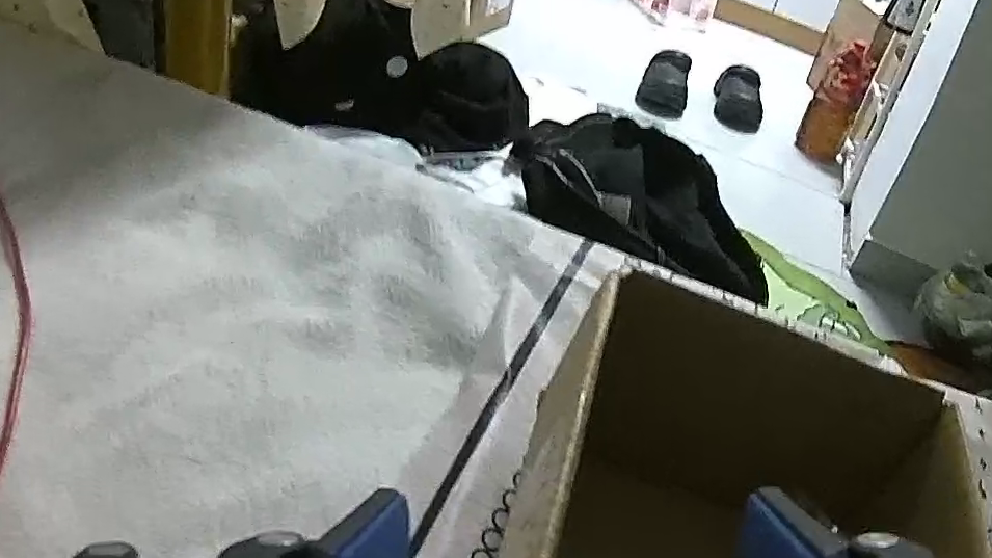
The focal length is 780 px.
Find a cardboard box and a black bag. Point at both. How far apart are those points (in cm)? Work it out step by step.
Cardboard box: at (682, 403), depth ~ 31.4 cm
Black bag: at (601, 178), depth ~ 99.0 cm
Gap in the image plane ~ 21.7 cm
Depth gap = 99.0 - 31.4 = 67.6 cm
Distance = sqrt(gap in the image plane**2 + depth gap**2) = sqrt(21.7**2 + 67.6**2) = 71.0 cm
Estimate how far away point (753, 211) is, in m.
1.477
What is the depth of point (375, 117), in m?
1.286
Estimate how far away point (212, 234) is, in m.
0.402
